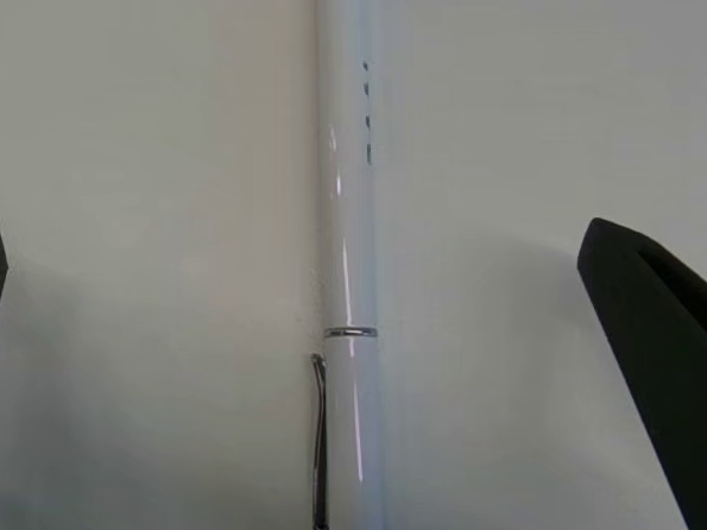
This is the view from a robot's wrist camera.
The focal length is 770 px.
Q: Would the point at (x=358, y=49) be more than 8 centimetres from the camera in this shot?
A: yes
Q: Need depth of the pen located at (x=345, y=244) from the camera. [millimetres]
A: 145 millimetres
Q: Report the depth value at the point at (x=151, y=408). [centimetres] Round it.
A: 14 centimetres
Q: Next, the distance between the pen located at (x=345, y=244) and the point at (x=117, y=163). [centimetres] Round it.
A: 5 centimetres
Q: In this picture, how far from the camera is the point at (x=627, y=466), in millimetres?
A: 146 millimetres
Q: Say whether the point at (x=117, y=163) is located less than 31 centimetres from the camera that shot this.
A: yes
